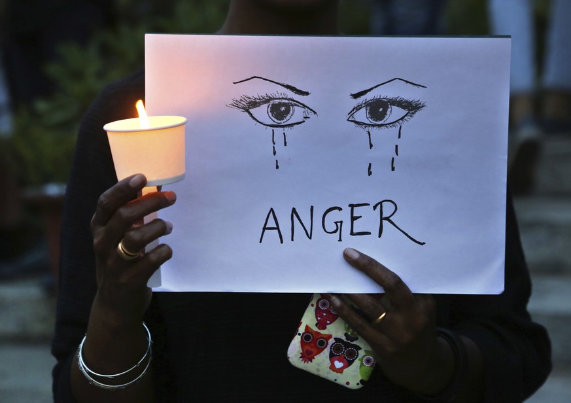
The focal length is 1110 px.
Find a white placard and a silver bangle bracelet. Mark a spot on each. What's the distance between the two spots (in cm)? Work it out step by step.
White placard: at (336, 159), depth ≈ 91.6 cm
Silver bangle bracelet: at (106, 386), depth ≈ 92.6 cm
Offset in the image plane ≈ 26.8 cm
Depth offset = 92.6 − 91.6 = 1.0 cm
Distance = √(offset in the image plane² + depth offset²) = √(26.8² + 1.0²) = 26.8 cm
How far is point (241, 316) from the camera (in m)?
0.970
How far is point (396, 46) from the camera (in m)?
0.899
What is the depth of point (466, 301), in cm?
103.0
